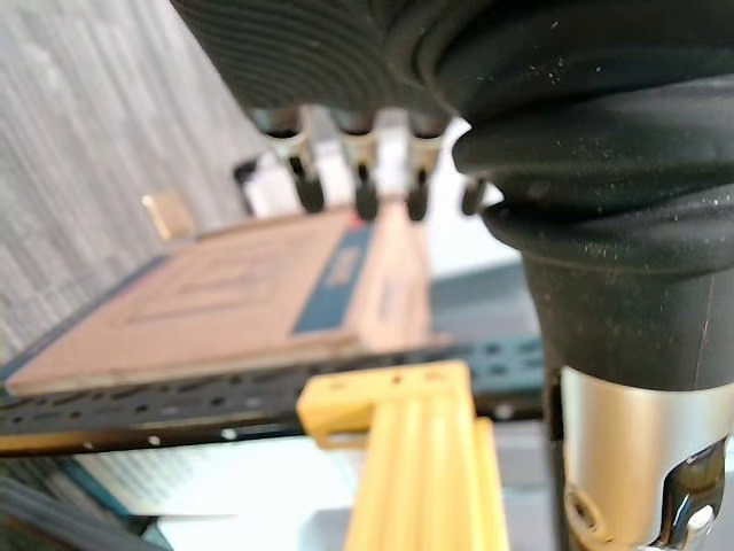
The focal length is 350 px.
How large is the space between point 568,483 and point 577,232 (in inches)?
2.58

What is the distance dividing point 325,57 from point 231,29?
0.024m

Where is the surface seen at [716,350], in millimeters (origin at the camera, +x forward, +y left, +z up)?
(62, -62, -12)

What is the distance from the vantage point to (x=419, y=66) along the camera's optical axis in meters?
0.071

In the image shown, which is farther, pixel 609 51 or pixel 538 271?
pixel 538 271

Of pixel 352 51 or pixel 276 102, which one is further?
pixel 276 102

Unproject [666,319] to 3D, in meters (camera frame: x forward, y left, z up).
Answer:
(0.061, -0.051, -0.006)

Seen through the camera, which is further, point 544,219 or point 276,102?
point 276,102

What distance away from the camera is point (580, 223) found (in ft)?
0.200

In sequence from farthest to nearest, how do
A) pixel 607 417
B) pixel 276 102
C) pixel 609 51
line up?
pixel 276 102
pixel 607 417
pixel 609 51

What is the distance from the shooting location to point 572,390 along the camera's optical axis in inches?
3.14

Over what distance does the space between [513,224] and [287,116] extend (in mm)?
86

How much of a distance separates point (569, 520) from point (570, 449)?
29mm

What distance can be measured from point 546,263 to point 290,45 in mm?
80

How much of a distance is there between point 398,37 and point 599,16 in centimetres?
3.6

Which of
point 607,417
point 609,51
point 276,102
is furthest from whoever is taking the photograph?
point 276,102

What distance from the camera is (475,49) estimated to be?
57mm

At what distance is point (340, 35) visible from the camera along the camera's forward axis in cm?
7.9

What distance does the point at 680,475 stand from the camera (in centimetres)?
7.1

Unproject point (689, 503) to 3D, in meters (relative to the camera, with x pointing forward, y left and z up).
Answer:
(0.072, -0.067, -0.046)

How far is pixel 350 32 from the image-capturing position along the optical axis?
78mm

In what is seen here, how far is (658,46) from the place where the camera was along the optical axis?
47 millimetres

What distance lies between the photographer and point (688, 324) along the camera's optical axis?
0.199ft
